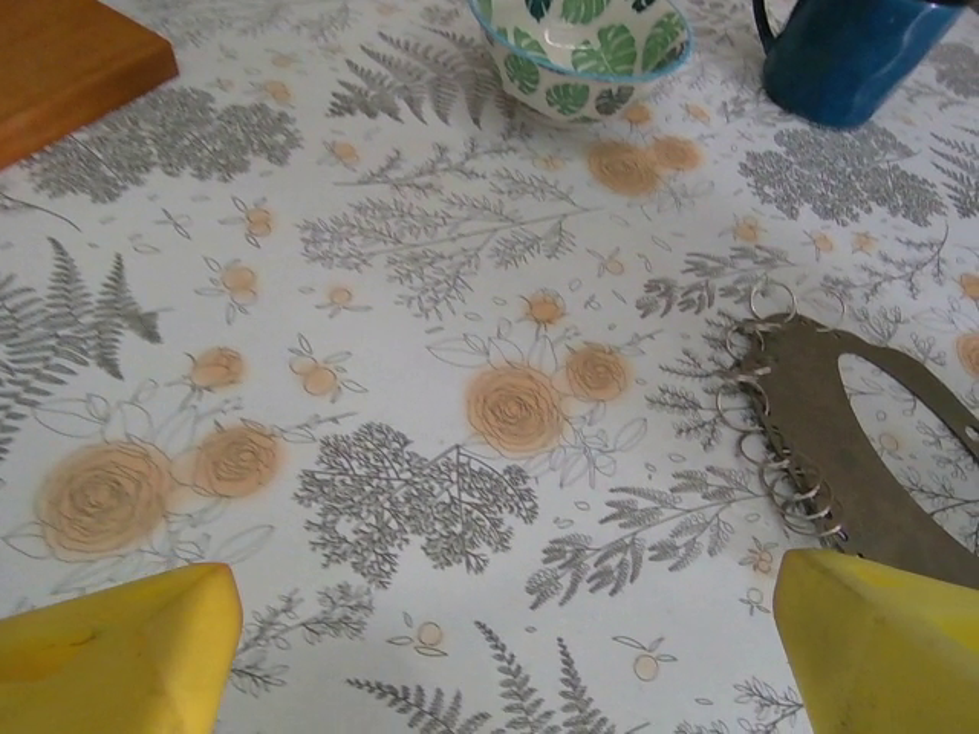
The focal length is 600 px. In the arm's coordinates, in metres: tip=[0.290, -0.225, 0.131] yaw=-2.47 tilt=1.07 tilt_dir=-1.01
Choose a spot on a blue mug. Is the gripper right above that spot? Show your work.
Blue mug: at (842, 54)
Going straight down, the gripper lands at: (433, 681)
Error right in the image ≈ 0.224 m
Error up in the image ≈ 0.337 m
Image right, in the arm's axes = (cos(yaw), sin(yaw)) = (cos(-2.47), sin(-2.47)) = (-0.783, -0.622)
Image up, in the arm's axes = (-sin(yaw), cos(yaw)) = (0.622, -0.783)
Move = error right × image right + error up × image up = 0.224 × (-0.783, -0.622) + 0.337 × (0.622, -0.783) = (0.034, -0.403) m
Goal = tip + move = (0.290, -0.225) + (0.034, -0.403) = (0.324, -0.628) m
Length of the move = √(0.034² + (-0.403)²) = 0.404 m
Lined up (within 0.02 m)? 0.404 ≥ 0.02, so no
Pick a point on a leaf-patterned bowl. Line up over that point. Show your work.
Leaf-patterned bowl: at (606, 64)
Going straight down, the gripper lands at: (433, 681)
Error right in the image ≈ 0.084 m
Error up in the image ≈ 0.333 m
Image right, in the arm's axes = (cos(yaw), sin(yaw)) = (cos(-2.47), sin(-2.47)) = (-0.783, -0.622)
Image up, in the arm's axes = (-sin(yaw), cos(yaw)) = (0.622, -0.783)
Move = error right × image right + error up × image up = 0.084 × (-0.783, -0.622) + 0.333 × (0.622, -0.783) = (0.141, -0.313) m
Goal = tip + move = (0.290, -0.225) + (0.141, -0.313) = (0.431, -0.538) m
Length of the move = √(0.141² + (-0.313)²) = 0.343 m
Lined up before moving (within 0.02 m)? 0.343 ≥ 0.02, so no
